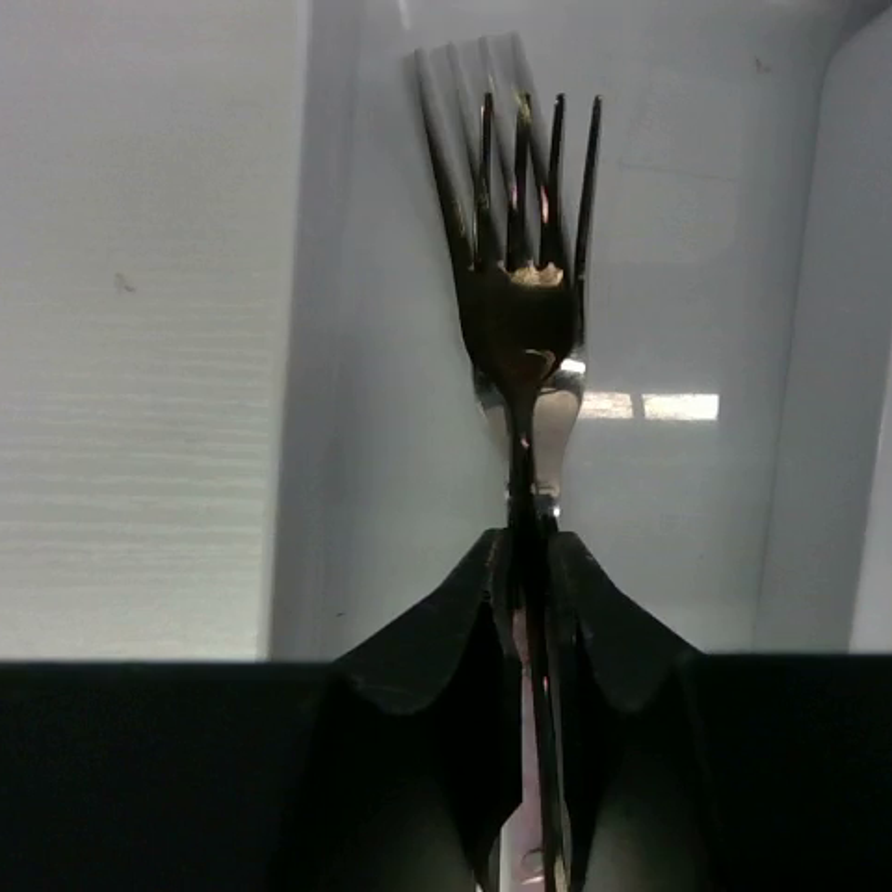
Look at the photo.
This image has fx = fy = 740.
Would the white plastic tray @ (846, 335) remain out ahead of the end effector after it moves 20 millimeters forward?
Yes
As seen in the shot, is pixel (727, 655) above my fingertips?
No
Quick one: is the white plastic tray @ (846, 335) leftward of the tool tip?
No
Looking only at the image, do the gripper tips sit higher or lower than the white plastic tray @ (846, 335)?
Lower
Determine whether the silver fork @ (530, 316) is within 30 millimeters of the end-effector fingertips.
No
